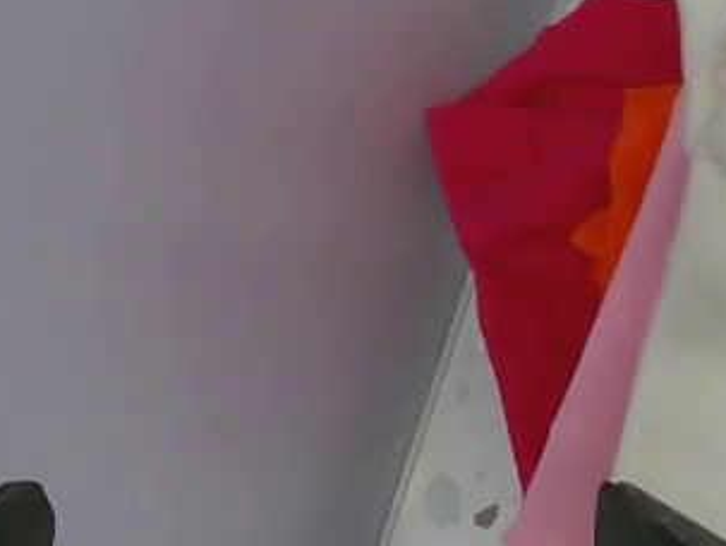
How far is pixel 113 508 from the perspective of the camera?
30.0 cm

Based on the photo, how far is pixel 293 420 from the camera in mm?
359

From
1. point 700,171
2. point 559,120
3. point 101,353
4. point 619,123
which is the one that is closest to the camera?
point 700,171

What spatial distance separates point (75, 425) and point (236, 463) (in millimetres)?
80

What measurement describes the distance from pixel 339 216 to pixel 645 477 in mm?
142

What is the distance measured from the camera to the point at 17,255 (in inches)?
9.46

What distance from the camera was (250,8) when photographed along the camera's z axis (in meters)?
0.274

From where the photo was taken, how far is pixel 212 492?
336mm

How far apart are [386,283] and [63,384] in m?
0.147

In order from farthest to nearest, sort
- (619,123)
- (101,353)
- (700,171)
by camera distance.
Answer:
(619,123)
(101,353)
(700,171)

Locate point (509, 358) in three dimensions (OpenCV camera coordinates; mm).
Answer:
(54, 32, 345)

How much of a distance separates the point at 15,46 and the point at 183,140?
5.9 centimetres

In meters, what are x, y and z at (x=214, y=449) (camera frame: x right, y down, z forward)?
(-0.053, 0.063, 0.328)

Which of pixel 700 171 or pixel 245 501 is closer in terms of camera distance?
pixel 700 171

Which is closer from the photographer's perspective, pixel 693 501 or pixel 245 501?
pixel 693 501

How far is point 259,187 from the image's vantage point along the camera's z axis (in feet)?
0.994

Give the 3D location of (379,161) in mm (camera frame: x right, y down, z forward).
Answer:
(6, -40, 347)

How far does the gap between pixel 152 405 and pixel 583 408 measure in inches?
5.30

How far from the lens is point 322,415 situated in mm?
373

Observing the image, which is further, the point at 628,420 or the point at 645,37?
the point at 645,37

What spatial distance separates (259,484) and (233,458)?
2.5 centimetres

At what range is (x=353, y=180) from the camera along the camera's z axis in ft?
1.112

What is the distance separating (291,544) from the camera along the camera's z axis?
387mm
